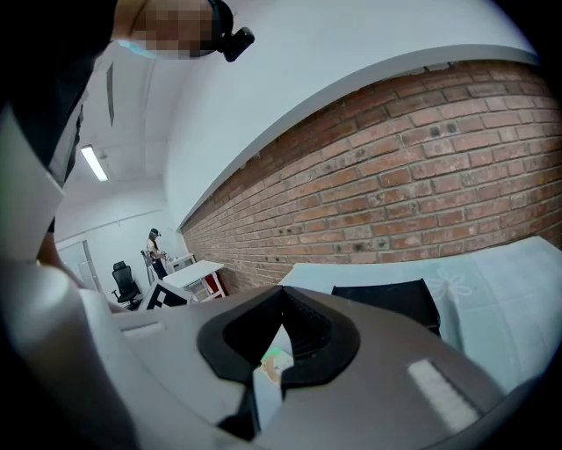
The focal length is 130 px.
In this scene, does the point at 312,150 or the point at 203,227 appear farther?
the point at 203,227

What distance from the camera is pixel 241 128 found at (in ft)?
1.822

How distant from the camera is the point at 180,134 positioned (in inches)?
48.16

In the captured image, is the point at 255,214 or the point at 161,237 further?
the point at 161,237

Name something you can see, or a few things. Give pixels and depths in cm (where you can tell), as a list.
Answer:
- brick wall (422, 167)
- office chair (122, 282)
- white side table (201, 271): 119.4 cm
- open box (386, 302): 22.4 cm
- worktop (500, 282)
- standing person (154, 248)

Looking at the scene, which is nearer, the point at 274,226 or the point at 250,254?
the point at 274,226

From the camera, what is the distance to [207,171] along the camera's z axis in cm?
88.4

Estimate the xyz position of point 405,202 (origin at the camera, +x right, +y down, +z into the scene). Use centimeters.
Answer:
(41.8, -6.7, 35.9)

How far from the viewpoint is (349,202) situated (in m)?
0.485

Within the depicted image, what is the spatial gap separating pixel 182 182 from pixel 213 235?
33.37 inches

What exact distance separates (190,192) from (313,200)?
1379 millimetres

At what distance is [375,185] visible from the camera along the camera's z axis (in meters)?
0.411

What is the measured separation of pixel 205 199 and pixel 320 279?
128.0 centimetres

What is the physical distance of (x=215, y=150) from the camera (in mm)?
752

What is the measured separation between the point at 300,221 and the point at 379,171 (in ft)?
1.328

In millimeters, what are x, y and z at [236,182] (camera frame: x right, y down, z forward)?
(-335, -286, 905)

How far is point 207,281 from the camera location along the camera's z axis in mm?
1191

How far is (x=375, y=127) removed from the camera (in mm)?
350
